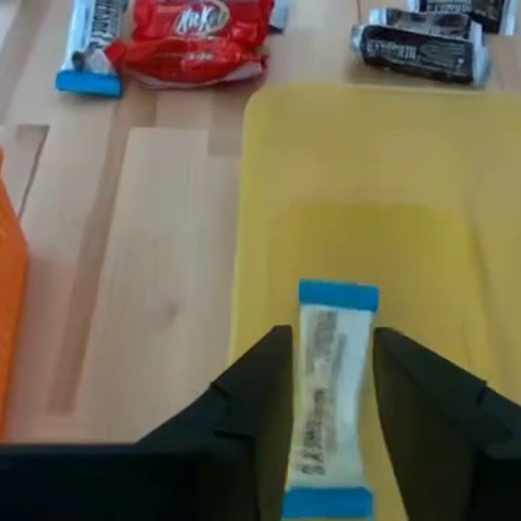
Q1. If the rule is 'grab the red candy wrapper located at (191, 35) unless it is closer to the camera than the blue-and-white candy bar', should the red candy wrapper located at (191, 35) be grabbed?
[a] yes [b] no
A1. [a] yes

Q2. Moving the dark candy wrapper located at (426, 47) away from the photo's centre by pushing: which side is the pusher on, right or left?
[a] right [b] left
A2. [b] left

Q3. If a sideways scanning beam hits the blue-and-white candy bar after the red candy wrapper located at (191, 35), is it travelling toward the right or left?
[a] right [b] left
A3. [a] right

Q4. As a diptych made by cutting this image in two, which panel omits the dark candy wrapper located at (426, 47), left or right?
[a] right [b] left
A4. [b] left

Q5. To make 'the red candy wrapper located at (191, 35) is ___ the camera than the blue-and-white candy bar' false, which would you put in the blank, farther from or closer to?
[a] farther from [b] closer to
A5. [b] closer to

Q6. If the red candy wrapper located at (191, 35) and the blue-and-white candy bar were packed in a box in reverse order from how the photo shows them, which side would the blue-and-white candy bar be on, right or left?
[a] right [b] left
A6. [b] left

